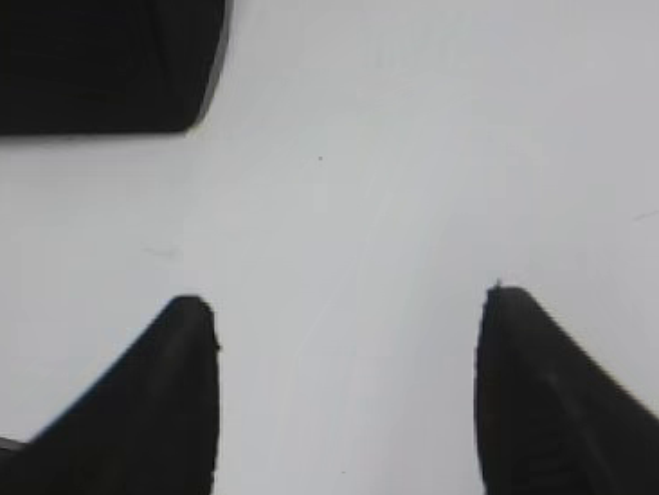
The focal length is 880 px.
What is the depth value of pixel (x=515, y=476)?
roughly 10.6 cm

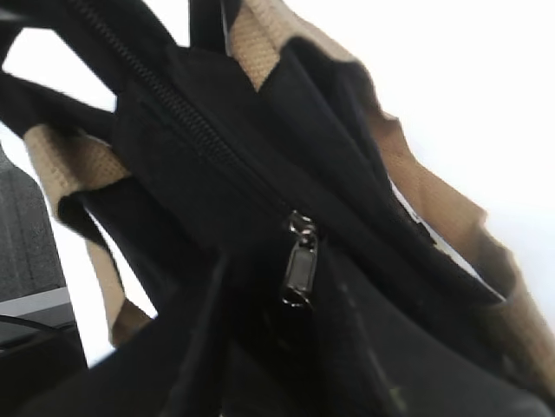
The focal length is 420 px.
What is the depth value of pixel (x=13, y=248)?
roughly 121.5 cm

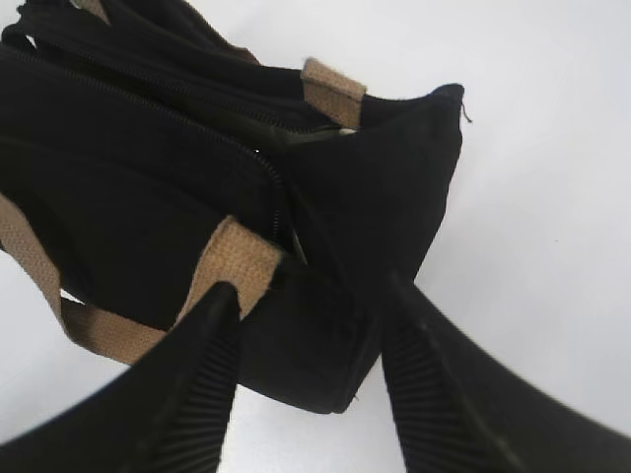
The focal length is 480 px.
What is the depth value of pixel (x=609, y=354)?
roughly 31.9 cm

